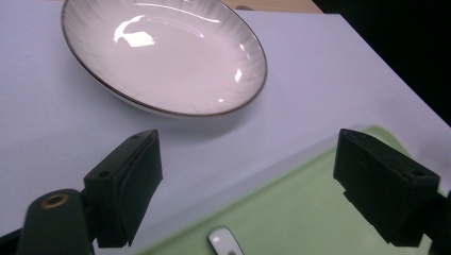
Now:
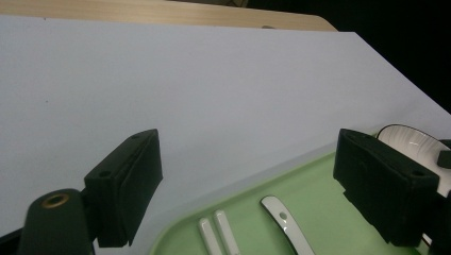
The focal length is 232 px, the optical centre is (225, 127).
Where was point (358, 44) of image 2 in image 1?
[344, 28]
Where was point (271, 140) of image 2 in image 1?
[230, 153]
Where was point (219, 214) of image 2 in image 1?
out of view
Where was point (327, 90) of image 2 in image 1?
[303, 86]
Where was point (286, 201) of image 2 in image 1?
[240, 232]
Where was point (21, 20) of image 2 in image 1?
out of view
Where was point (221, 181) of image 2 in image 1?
[160, 212]
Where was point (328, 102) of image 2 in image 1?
[303, 100]
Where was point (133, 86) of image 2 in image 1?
[53, 90]
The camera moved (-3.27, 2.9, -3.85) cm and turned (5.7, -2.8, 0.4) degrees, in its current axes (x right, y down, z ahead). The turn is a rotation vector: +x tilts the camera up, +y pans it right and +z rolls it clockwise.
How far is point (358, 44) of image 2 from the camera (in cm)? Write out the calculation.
In image 1: (344, 28)
Lens distortion: small
With the camera's turn undone = (344, 28) rotated by (-5.7, 2.8, -0.4) degrees = (353, 51)
Shift in y = 51 - 44 = 7 px, too small to triangulate
Depth ~ 50.7 cm
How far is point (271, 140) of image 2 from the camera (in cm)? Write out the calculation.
In image 1: (230, 153)
Lens distortion: small
With the camera's turn undone = (230, 153) rotated by (-5.7, 2.8, -0.4) degrees = (242, 177)
Shift in y = 177 - 140 = 37 px
Pixels from centre = 177 - 127 = 50 px
Depth = (focal length * move down - pixels from centre * move ahead) / shift = (232 * 2.9 - 50 * (-3.85)) / 37 = (672.8 - (-192.5)) / 37 = 865.3 / 37 = 23.4 cm
